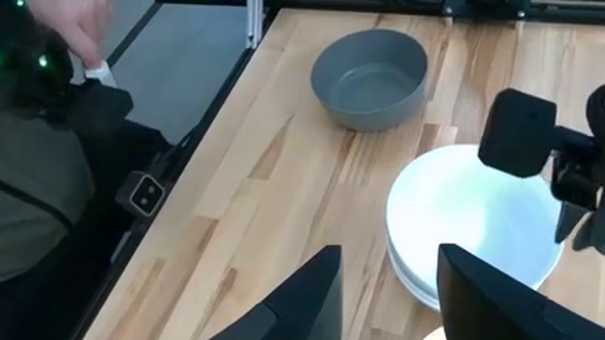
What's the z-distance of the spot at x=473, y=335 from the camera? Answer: 7.8 cm
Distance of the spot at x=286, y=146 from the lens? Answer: 63.8 cm
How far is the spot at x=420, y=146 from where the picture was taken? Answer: 57.8 cm
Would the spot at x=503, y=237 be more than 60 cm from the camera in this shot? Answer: no
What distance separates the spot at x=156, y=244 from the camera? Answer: 59.6 cm
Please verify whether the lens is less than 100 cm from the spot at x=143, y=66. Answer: no
